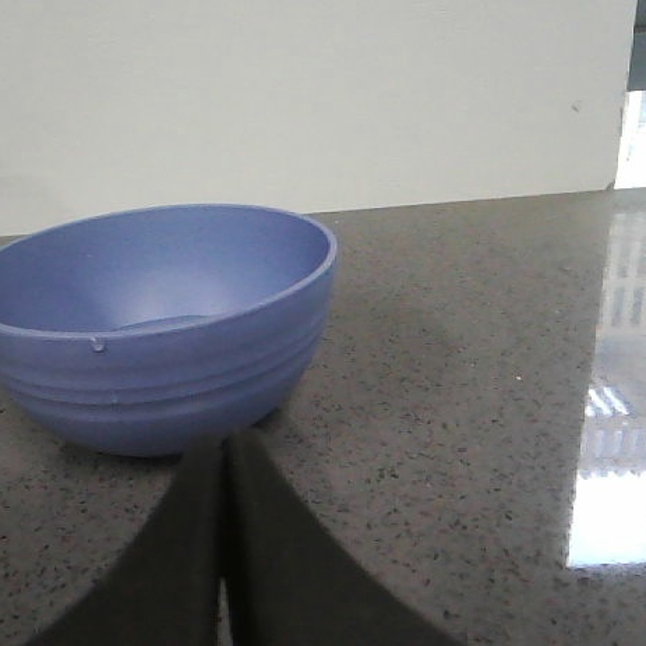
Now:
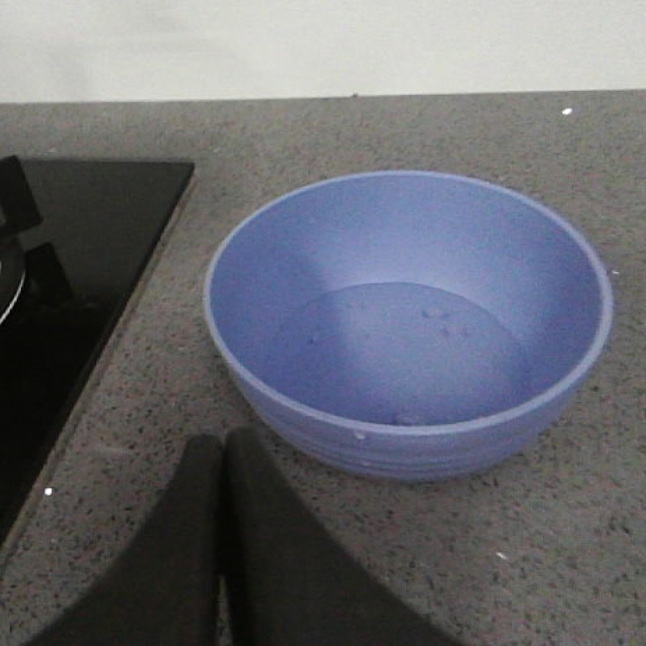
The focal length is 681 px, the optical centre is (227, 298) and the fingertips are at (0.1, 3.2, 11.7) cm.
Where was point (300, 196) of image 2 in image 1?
[70, 227]
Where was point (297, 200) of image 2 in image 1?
[67, 232]
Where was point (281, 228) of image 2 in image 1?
[51, 258]
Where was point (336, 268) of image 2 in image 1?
[119, 306]
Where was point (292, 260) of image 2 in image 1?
[69, 292]
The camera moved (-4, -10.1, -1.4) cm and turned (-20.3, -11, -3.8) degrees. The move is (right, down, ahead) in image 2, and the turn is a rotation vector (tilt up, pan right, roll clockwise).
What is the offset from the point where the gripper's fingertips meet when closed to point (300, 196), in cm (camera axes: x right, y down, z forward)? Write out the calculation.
Same point in image 1: (70, 227)
Lens distortion: small
With the camera's turn undone = (70, 227) rotated by (20.3, 11, 3.8) degrees = (209, -40)
Disparity in y = -40 − 196 = -236 px
Pixels from centre = -40 − 298 = -338 px
Depth = (focal length × move down − pixels from centre × move ahead) ÷ disparity = (681 × (-10.1) − (-338) × (-1.4)) ÷ (-236) = (-6878.1 − 473.2) ÷ (-236) = -7351.3 ÷ (-236) = 31.1 cm
Right of the camera = (x − centre x) × depth ÷ focal length = (300 − 227) × 31.1 ÷ 681 = 3.3 cm
Down from the camera = (y − centre y) × depth ÷ focal length = (196 − 298) × 31.1 ÷ 681 = -4.7 cm
From the fingertips = (right, down, depth) − fingertips = (3.3, -4.7, 31.1) − (0.1, 3.2, 11.7) = (3.2, -7.9, 19.4) cm
Between the fingers? no
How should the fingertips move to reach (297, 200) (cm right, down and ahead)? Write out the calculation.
Same point in image 1: (67, 232)
Lens distortion: small
With the camera's turn undone = (67, 232) rotated by (20.3, 11, 3.8) degrees = (206, -34)
Disparity in y = -34 − 200 = -234 px
Pixels from centre = -34 − 298 = -332 px
Depth = (focal length × move down − pixels from centre × move ahead) ÷ disparity = (681 × (-10.1) − (-332) × (-1.4)) ÷ (-234) = (-6878.1 − 464.8) ÷ (-234) = -7342.9 ÷ (-234) = 31.4 cm
Right of the camera = (x − centre x) × depth ÷ focal length = (297 − 227) × 31.4 ÷ 681 = 3.2 cm
Down from the camera = (y − centre y) × depth ÷ focal length = (200 − 298) × 31.4 ÷ 681 = -4.5 cm
From the fingertips = (right, down, depth) − fingertips = (3.2, -4.5, 31.4) − (0.1, 3.2, 11.7) = (3.1, -7.7, 19.7) cm
Between the fingers? no
